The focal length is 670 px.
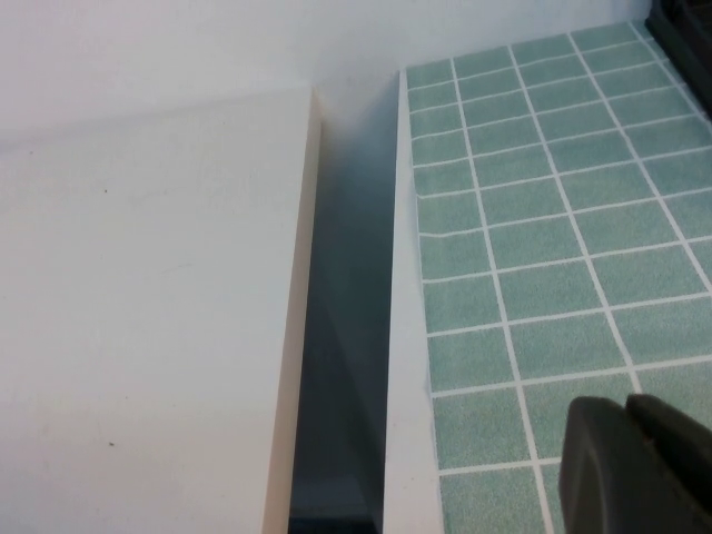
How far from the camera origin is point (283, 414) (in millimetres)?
368

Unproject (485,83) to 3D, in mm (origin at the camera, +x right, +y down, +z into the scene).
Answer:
(108, -162, 579)

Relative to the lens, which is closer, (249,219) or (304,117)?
(249,219)

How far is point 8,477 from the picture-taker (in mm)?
360

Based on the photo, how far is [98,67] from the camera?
597 mm

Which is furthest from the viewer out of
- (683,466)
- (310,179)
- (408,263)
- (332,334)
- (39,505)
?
(332,334)

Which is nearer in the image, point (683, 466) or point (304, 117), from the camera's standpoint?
point (683, 466)

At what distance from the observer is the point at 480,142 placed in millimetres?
517

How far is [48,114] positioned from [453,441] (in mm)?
499

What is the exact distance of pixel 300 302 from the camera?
442mm

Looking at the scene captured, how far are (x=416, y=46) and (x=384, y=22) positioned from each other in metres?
0.04

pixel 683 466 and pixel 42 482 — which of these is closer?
pixel 683 466

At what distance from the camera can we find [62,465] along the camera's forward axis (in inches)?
14.12

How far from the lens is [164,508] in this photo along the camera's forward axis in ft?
1.07

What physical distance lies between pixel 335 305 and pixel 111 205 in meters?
0.32

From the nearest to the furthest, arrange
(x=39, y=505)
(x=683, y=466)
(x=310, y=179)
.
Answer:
1. (x=683, y=466)
2. (x=39, y=505)
3. (x=310, y=179)

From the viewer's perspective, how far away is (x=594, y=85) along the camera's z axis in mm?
543

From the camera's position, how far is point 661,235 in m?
0.41

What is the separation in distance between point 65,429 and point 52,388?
0.120 feet

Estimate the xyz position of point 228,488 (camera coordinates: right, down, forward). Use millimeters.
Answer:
(-63, 104, 328)

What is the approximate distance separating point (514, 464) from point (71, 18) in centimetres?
49.8

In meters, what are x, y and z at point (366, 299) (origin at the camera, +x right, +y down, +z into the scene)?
(0.009, 0.031, 0.797)

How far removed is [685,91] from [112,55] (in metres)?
0.47
